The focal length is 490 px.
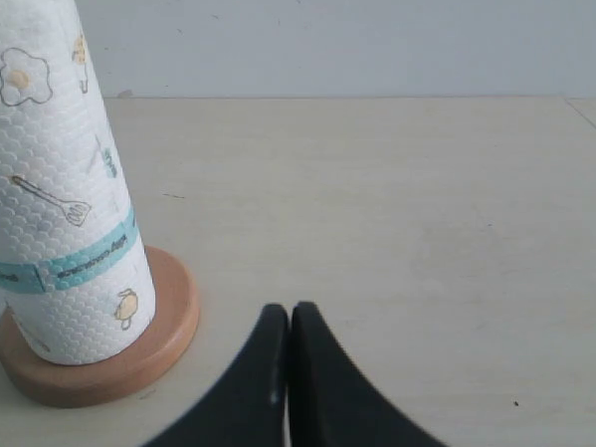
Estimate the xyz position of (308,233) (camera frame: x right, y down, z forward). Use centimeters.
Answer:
(1.0, 0.9, 42.6)

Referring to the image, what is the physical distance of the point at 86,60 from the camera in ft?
0.701

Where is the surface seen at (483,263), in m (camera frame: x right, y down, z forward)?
(0.147, 0.031, 0.394)

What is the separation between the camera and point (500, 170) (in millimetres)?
506

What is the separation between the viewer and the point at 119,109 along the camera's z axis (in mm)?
639

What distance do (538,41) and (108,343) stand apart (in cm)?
59.2

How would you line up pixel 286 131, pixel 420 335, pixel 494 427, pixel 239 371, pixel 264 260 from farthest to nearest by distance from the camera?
pixel 286 131
pixel 264 260
pixel 420 335
pixel 494 427
pixel 239 371

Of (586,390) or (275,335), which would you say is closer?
(275,335)

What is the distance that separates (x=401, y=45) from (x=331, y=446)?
615 mm

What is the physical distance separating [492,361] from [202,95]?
19.60 inches

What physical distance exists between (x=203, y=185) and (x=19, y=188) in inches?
10.95

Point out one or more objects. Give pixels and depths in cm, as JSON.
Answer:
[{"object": "roll", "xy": [60, 168], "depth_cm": 21.7}]

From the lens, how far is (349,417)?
0.072 meters

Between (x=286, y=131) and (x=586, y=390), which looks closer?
(x=586, y=390)

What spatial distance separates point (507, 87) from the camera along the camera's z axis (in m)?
0.643

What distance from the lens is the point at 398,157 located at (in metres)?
0.530

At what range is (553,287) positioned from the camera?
372 millimetres

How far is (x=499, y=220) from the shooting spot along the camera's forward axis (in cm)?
43.8
